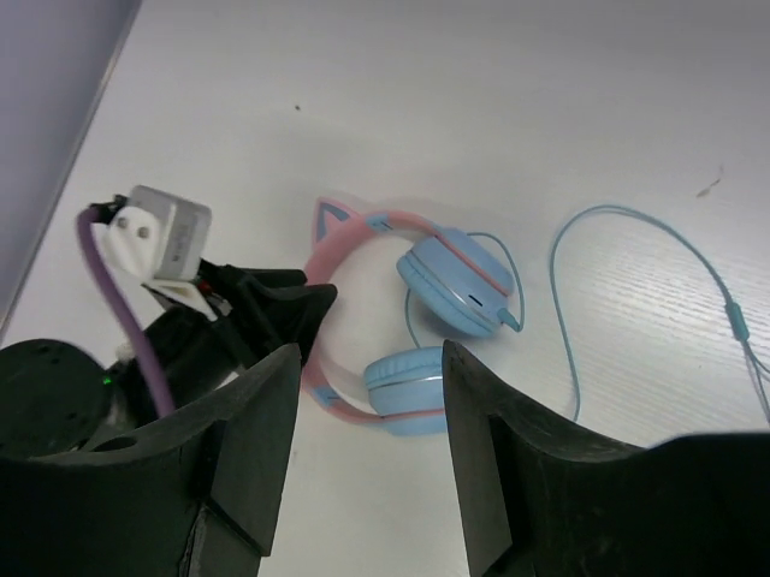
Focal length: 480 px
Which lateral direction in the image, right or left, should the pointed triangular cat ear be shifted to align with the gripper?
right

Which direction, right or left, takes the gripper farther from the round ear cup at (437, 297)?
left

